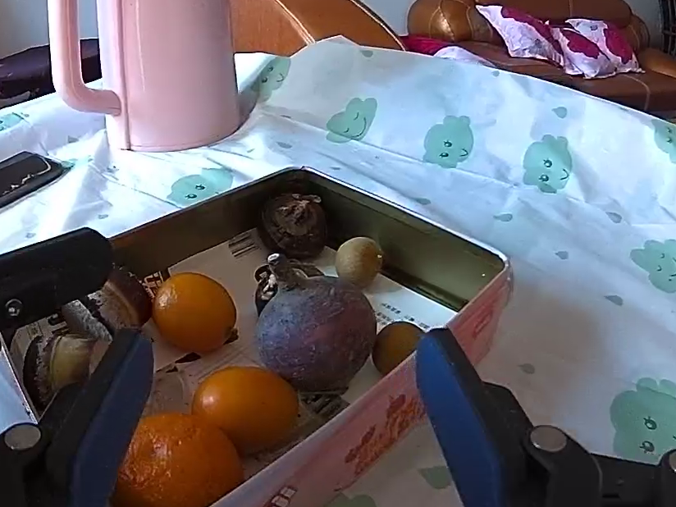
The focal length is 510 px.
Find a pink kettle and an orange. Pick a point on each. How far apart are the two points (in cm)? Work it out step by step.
Pink kettle: pixel (168, 93), depth ≈ 44.1 cm
Orange: pixel (191, 305), depth ≈ 21.7 cm
Difference across the image ≈ 15.8 cm
Depth difference = 44.1 - 21.7 = 22.4 cm
Straight-line distance = √(difference across the image² + depth difference²) = √(15.8² + 22.4²) = 27.4 cm
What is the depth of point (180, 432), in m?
0.15
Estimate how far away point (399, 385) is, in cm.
16.2
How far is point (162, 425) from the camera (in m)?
0.15
